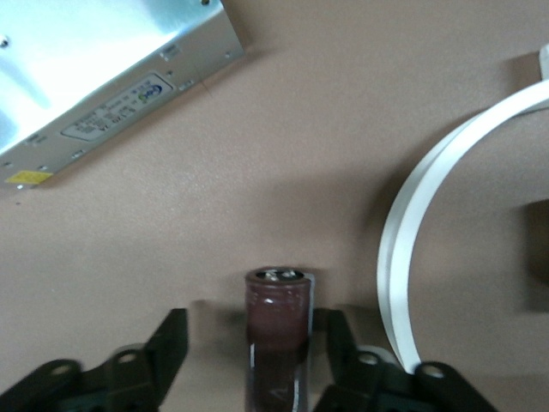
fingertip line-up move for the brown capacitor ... right: 1 cm; up: 2 cm
